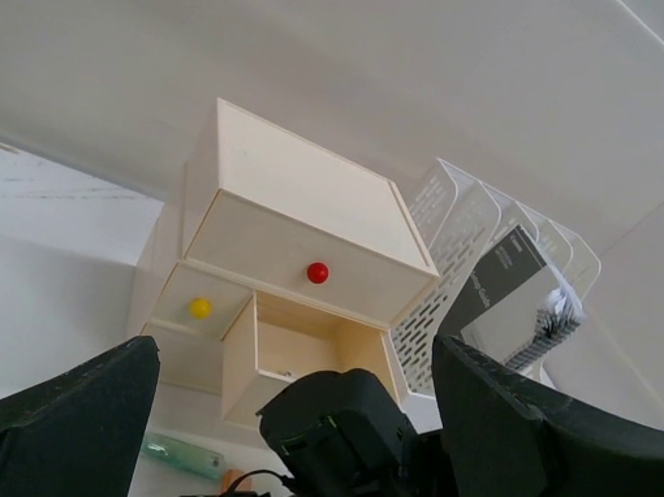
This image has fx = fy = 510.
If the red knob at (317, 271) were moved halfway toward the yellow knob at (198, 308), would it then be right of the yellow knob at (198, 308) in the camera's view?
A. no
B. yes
B. yes

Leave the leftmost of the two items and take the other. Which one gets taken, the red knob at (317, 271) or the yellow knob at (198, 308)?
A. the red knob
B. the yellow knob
A. the red knob

